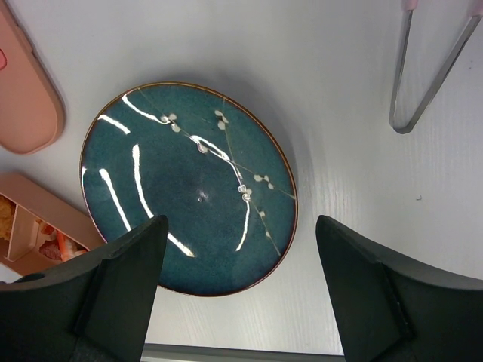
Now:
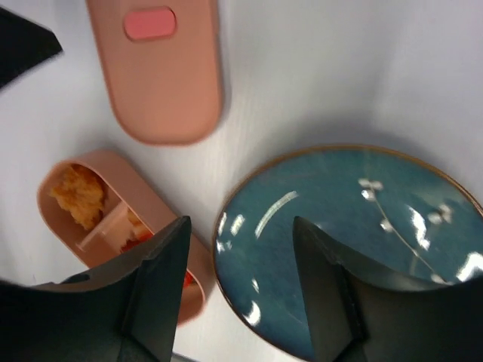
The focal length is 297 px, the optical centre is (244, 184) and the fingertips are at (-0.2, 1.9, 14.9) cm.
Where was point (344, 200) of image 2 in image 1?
[163, 139]
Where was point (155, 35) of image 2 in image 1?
out of view
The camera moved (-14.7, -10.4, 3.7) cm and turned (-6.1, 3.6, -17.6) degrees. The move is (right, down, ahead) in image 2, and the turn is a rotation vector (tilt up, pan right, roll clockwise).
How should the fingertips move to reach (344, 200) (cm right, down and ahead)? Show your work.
Match in image 1: (163, 139)
Lens distortion: small
Corrected for the turn = (163, 139) rotated by (6.1, -3.6, 17.6) degrees = (164, 79)
Shift in x = 164 - 344 = -180 px
Pixels from centre = 164 - 244 = -80 px
Depth = (focal length * move right - pixels from centre * move ahead) / shift = (297 * (-14.7) - (-80) * 3.7) / (-180) = (-4365.9 - (-296)) / (-180) = -4069.9 / (-180) = 22.6 cm
Right of the camera = (x - centre x) * depth / focal length = (344 - 244) * 22.6 / 297 = 7.6 cm
Down from the camera = (y - centre y) * depth / focal length = (200 - 184) * 22.6 / 297 = 1.2 cm
Offset = (right, down, depth) - fingertips = (7.6, 1.2, 22.6) - (-0.2, 1.9, 14.9) = (7.8, -0.7, 7.7) cm
Would the fingertips close on that exact spot? no
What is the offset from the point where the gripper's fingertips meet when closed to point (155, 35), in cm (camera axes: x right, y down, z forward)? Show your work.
Match in image 1: out of view, so can't triangulate
Depth by eye: about 22.2 cm
Right of the camera: about -6.8 cm
Down from the camera: about -11.3 cm
Offset = (right, down, depth) - fingertips = (-6.8, -11.3, 22.2) - (-0.2, 1.9, 14.9) = (-6.6, -13.2, 7.3) cm
Would the fingertips close on that exact spot? no
